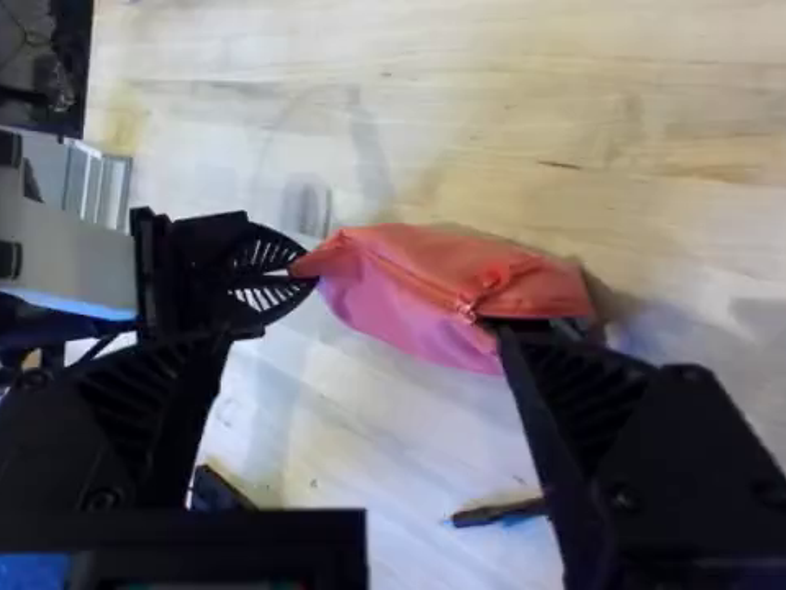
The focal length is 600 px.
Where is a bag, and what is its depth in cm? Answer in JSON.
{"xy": [442, 295], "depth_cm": 34.5}
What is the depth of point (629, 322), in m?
0.354
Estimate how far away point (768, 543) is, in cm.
9.8
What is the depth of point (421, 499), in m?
0.469
